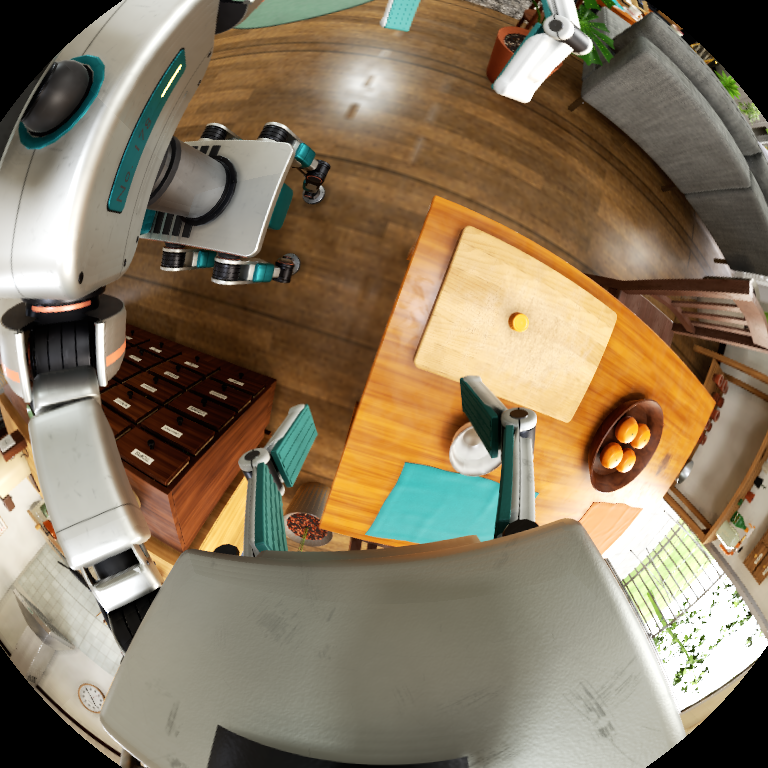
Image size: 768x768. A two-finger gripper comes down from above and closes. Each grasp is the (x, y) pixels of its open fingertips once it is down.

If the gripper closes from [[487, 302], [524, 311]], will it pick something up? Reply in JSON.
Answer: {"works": false, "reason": "slips"}

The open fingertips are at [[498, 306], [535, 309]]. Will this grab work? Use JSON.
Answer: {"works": false, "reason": "slips"}

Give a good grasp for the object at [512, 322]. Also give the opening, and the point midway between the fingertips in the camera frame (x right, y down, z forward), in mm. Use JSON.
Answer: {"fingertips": [[512, 335], [520, 306]], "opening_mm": 51, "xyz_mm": [219, -104, 420]}

